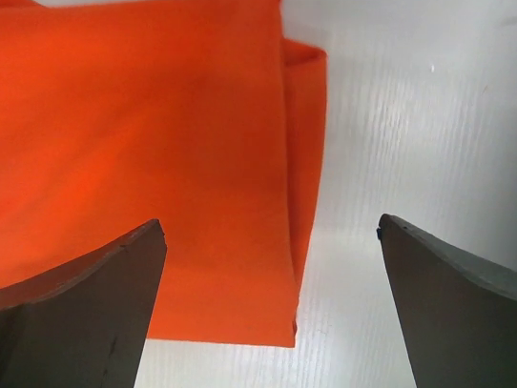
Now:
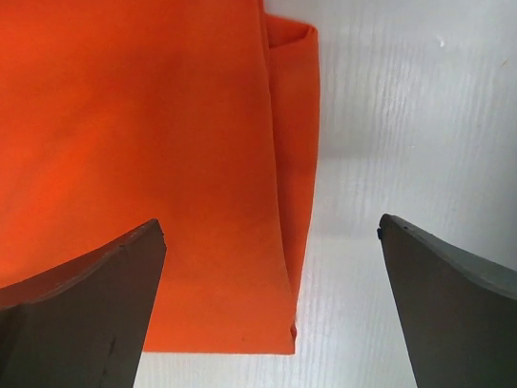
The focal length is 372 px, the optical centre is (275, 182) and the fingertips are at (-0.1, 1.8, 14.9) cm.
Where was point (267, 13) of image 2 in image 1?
[285, 38]
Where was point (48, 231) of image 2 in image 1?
[76, 221]
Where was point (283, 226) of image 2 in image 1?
[291, 221]
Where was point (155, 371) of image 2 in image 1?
[161, 363]
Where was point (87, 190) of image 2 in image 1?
[114, 185]
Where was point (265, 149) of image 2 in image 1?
[276, 154]
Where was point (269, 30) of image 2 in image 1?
[286, 52]
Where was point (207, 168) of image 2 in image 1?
[224, 170]
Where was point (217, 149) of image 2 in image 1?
[233, 152]
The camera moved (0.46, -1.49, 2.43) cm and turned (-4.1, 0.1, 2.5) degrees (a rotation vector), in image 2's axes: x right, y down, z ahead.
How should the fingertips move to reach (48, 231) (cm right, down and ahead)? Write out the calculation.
Same point in image 1: (76, 221)
Lens distortion: small
Without the rotation = (76, 221) rotated by (4.1, -0.1, -2.5) degrees = (78, 203)
Disparity in x = 78 - 48 = 30 px
Pixels from centre = 78 - 275 = -197 px
Depth = (focal length * move right - pixels from centre * move ahead) / disparity = (372 * 0.46 - (-197) * 2.43) / 30 = (171.12 - (-478.71)) / 30 = 649.83 / 30 = 21.7 cm
Right of the camera: about -13.4 cm
Down from the camera: about 2.9 cm
Offset = (right, down, depth) - fingertips = (-13.4, 2.9, 21.7) - (-0.1, 1.8, 14.9) = (-13.3, 1.1, 6.8) cm
Would the fingertips close on that exact spot? no
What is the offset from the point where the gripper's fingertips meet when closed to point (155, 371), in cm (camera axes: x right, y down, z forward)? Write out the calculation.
Same point in image 1: (161, 363)
Lens distortion: small
Without the rotation = (161, 363) rotated by (4.1, -0.1, -2.5) degrees = (171, 336)
Disparity in y = 336 - 371 = -35 px
Pixels from centre = 336 - 182 = 154 px
Depth = (focal length * move down - pixels from centre * move ahead) / disparity = (372 * (-1.49) - 154 * 2.43) / (-35) = (-554.28 - 374.22) / (-35) = -928.5 / (-35) = 26.5 cm
Right of the camera = (x - centre x) * depth / focal length = (155 - 275) * 26.5 / 372 = -8.5 cm
Down from the camera = (y - centre y) * depth / focal length = (371 - 182) * 26.5 / 372 = 13.5 cm
Offset = (right, down, depth) - fingertips = (-8.5, 13.5, 26.5) - (-0.1, 1.8, 14.9) = (-8.4, 11.7, 11.6) cm
Would the fingertips close on that exact spot? no
